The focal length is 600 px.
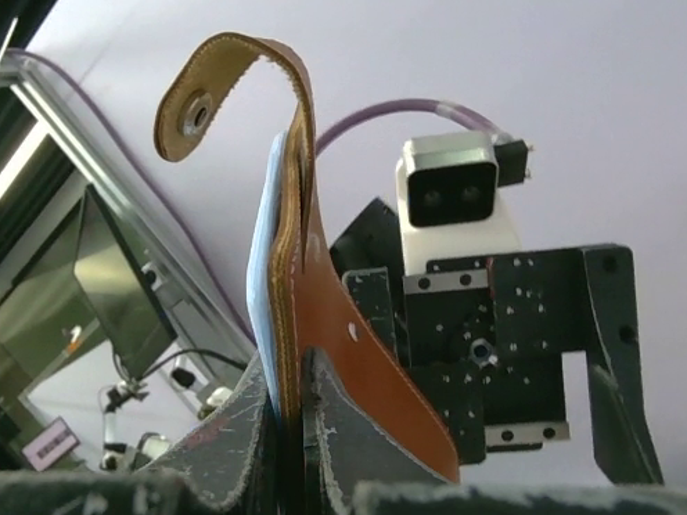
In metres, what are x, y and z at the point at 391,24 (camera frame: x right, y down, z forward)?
(0.050, -0.248, 0.648)

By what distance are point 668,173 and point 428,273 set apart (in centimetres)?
42.1

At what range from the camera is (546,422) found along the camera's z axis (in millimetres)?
294

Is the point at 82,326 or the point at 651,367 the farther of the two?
the point at 82,326

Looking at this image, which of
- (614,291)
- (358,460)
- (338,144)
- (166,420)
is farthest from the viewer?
(166,420)

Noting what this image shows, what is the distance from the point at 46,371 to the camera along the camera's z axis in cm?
407.5

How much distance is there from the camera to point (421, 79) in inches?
25.78

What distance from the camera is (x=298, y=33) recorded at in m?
0.681

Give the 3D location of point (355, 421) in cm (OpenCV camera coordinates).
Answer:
(0.2, 2.6, 9.5)

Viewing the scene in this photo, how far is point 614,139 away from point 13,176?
3.993 m

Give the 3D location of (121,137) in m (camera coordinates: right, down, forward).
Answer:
(-0.302, -0.162, 0.800)

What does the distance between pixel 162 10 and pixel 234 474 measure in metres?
0.760

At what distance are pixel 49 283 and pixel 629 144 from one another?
14.243 ft

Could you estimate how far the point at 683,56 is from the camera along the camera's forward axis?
0.576 m

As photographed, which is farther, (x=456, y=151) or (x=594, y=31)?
(x=594, y=31)

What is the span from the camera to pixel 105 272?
76.0cm

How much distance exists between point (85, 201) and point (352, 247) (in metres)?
0.470

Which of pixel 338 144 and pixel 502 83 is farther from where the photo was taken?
pixel 338 144

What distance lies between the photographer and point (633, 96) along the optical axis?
59.8cm

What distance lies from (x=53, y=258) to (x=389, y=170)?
4.121 meters

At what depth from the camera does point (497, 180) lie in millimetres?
290

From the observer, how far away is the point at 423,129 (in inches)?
26.38

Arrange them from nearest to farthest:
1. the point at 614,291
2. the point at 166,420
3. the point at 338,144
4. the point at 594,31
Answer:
the point at 614,291 → the point at 594,31 → the point at 338,144 → the point at 166,420
